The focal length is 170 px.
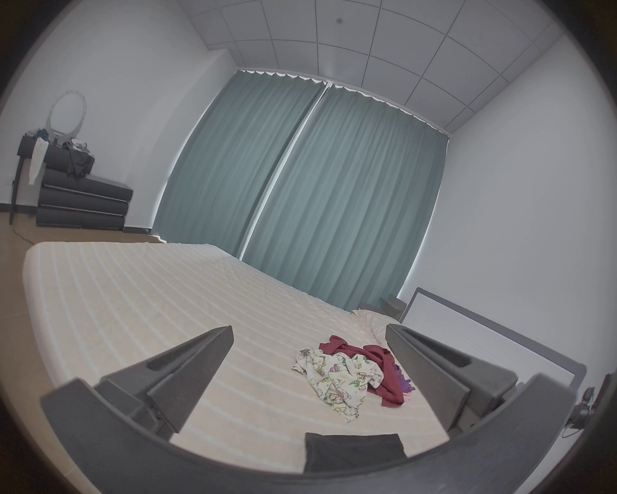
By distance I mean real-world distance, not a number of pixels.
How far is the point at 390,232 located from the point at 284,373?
65.20 inches

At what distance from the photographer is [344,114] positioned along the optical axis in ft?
5.495

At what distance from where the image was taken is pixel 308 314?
1036 millimetres

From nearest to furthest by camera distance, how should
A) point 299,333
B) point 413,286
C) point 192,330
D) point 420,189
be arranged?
point 192,330 → point 299,333 → point 413,286 → point 420,189

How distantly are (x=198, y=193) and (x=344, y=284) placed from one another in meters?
2.066

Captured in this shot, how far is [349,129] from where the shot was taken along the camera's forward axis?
1.678 m

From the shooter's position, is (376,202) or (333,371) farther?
(376,202)

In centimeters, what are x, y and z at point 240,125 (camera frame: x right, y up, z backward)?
(-86.4, 155.5, -176.0)

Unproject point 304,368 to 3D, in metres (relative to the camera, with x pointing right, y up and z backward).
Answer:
(-0.011, -0.428, -0.508)

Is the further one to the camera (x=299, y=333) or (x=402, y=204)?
(x=402, y=204)

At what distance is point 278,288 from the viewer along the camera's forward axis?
4.139 feet

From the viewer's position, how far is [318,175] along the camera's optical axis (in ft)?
5.624

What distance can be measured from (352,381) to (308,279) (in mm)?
1312

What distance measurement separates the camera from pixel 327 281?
1.736 m

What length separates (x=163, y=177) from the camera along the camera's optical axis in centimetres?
172.9

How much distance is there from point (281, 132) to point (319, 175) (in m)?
0.719

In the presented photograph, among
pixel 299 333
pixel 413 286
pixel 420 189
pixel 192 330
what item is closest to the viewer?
pixel 192 330

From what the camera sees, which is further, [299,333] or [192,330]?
[299,333]

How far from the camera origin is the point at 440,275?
45.41 inches

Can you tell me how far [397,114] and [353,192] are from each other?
4.247 ft

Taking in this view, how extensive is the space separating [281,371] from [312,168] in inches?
70.44

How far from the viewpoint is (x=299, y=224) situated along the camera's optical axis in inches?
68.55

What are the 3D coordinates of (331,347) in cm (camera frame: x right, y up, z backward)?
(9.9, -42.4, -63.9)
